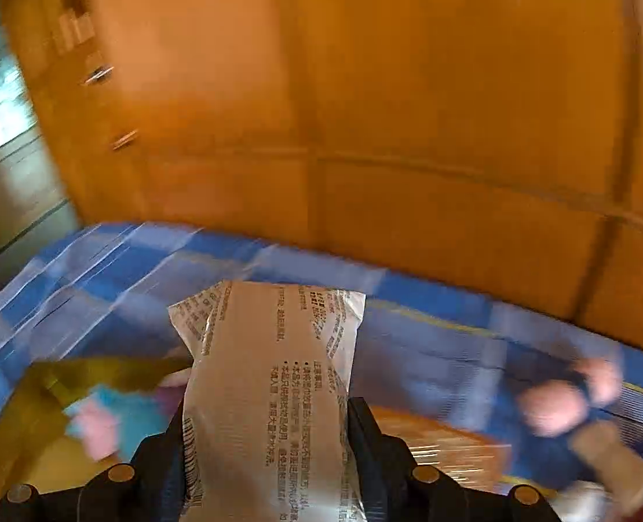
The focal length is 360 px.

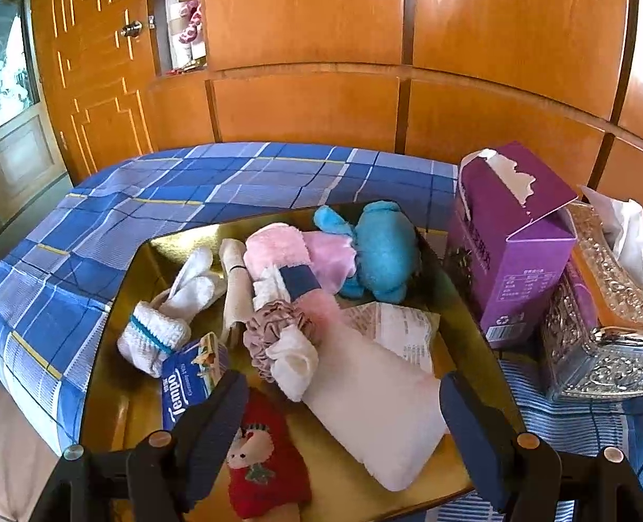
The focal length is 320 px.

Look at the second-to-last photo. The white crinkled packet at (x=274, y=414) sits 0.097m from the camera.
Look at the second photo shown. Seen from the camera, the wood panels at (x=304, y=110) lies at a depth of 0.559m.
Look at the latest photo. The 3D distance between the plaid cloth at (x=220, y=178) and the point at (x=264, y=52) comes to 0.257m.
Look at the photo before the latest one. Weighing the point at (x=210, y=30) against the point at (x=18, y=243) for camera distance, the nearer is the point at (x=210, y=30).
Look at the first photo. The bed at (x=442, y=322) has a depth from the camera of 0.394m.
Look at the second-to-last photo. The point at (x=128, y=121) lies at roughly 0.576m from the camera.
